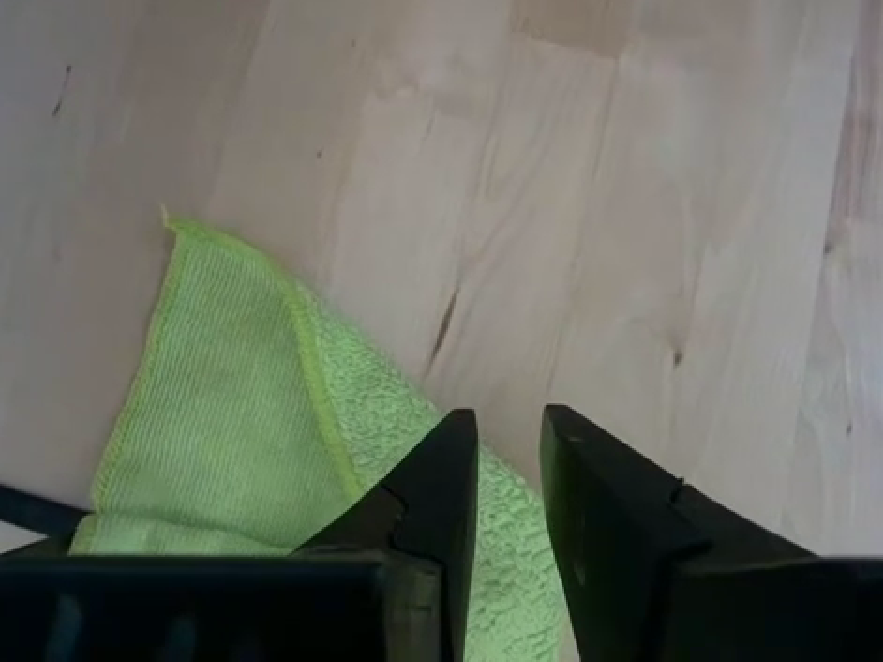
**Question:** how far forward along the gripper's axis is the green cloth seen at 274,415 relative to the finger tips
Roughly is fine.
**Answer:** 9 cm

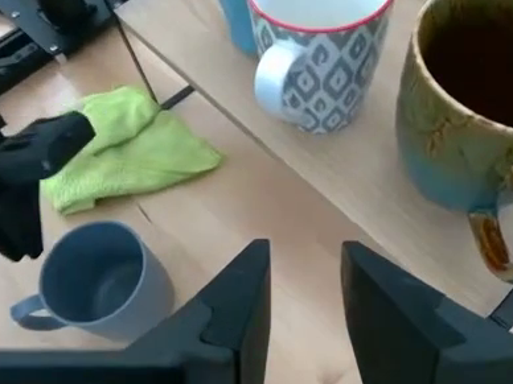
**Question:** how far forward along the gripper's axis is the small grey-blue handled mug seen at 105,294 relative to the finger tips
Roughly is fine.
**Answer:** 25 cm

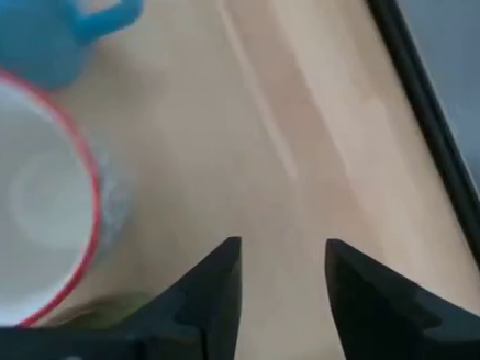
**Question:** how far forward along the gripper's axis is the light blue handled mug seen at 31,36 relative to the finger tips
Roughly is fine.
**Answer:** 6 cm

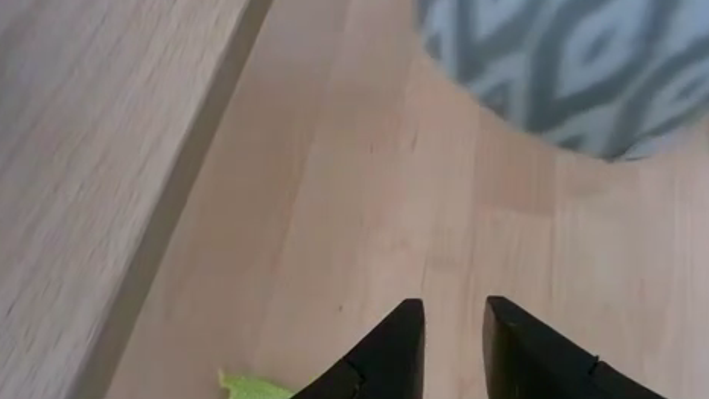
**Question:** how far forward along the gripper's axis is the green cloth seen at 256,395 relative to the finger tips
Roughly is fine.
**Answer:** 9 cm

